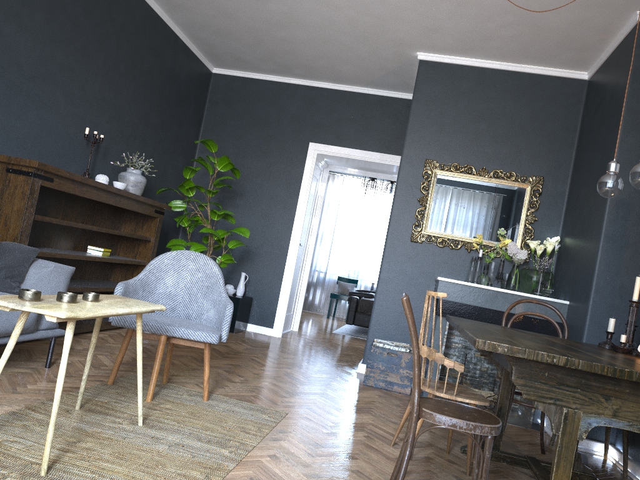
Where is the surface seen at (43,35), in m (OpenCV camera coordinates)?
(-1.94, -1.50, 3.88)

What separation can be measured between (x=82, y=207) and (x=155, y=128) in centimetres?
138

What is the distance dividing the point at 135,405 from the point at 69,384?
44cm

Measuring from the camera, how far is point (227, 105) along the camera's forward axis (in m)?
6.66

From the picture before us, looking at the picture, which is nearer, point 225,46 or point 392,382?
point 392,382

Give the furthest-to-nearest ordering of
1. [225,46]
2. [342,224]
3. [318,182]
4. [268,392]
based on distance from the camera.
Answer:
[342,224] → [318,182] → [225,46] → [268,392]

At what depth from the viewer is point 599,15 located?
3.94 metres

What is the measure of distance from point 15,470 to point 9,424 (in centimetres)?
45

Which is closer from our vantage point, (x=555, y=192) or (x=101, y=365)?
(x=101, y=365)

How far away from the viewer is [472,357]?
487 centimetres

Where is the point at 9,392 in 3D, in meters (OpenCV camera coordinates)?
(-1.46, 0.68, 2.61)

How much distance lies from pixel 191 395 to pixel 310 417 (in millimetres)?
695

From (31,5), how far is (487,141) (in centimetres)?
375

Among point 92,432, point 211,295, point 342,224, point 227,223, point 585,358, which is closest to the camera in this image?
point 585,358

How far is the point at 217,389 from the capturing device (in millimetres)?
3436

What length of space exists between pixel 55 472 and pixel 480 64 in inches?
183

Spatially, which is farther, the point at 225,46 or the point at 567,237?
the point at 225,46

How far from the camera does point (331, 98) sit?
6.46 metres

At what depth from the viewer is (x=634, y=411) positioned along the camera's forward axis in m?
1.84

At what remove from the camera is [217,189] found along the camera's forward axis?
661 cm

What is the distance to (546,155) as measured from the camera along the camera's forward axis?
4923 millimetres

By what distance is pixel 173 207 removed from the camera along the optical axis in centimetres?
551

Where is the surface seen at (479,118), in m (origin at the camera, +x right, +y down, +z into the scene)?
(1.45, -1.19, 5.04)
